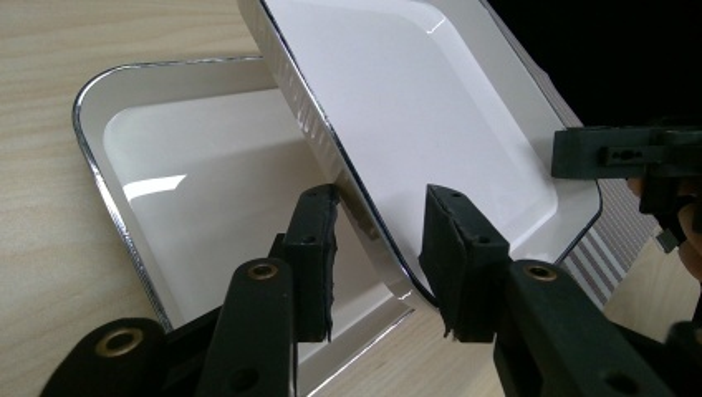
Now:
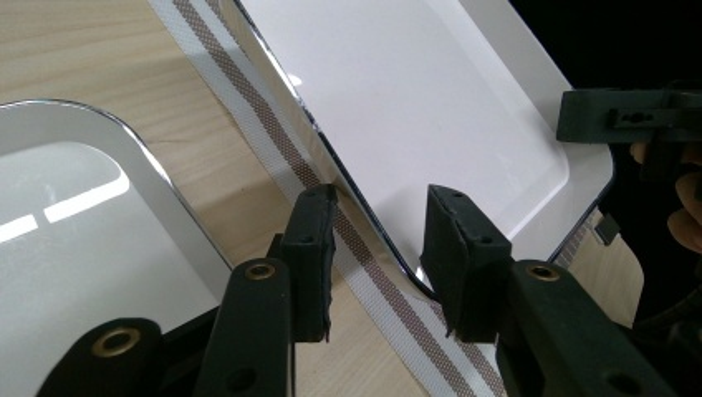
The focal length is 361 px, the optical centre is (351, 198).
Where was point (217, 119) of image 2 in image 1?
hidden
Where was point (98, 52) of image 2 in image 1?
hidden
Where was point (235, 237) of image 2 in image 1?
hidden
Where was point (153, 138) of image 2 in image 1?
hidden
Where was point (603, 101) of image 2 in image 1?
moved
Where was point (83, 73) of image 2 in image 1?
hidden
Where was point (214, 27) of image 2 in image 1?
hidden
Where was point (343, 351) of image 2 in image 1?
hidden
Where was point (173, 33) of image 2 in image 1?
hidden
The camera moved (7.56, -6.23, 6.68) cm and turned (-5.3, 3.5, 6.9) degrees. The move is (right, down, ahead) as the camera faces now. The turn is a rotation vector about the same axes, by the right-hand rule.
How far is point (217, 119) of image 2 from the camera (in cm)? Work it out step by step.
Same point in image 1: hidden, so can't triangulate
Depth by eye ~ 20.3 cm
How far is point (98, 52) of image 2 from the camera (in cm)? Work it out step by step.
Same point in image 1: hidden, so can't triangulate
Depth by eye ~ 18.8 cm
